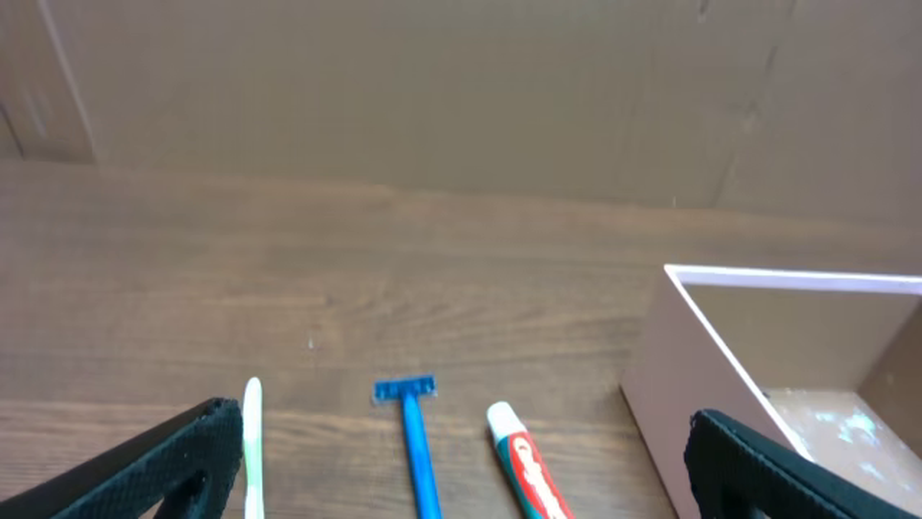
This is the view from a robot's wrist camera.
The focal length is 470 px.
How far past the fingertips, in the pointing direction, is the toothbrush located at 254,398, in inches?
6.1
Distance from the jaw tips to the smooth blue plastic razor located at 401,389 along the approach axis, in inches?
6.5
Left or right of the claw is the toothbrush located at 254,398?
left
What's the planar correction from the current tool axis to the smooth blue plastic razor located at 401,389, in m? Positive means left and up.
0.039, -0.136
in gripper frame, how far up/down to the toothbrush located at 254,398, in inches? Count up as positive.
-5.3
